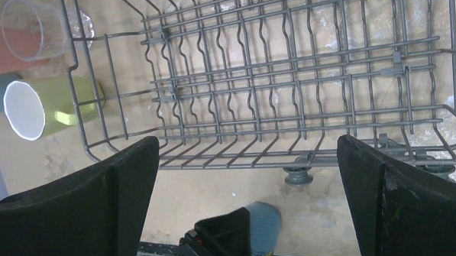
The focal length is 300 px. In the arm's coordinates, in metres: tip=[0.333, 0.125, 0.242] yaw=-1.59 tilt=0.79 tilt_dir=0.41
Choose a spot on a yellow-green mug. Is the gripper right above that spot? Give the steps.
Yellow-green mug: at (40, 109)
Where the gripper would land: (324, 88)
Error right in the picture ≈ -0.372 m
Error up in the picture ≈ -0.034 m
Picture right, in the arm's axes = (cos(yaw), sin(yaw)) = (cos(-1.59), sin(-1.59)) = (-0.019, -1.000)
Picture up, in the arm's axes = (-sin(yaw), cos(yaw)) = (1.000, -0.019)
Move = error right × picture right + error up × picture up = -0.372 × (-0.019, -1.000) + (-0.034) × (1.000, -0.019) = (-0.027, 0.373) m
Goal = tip + move = (0.333, 0.125) + (-0.027, 0.373) = (0.306, 0.498) m
Distance to move = √((-0.027)² + 0.373²) = 0.374 m
Lined up (within 0.02 m)? 0.374 ≥ 0.02, so no
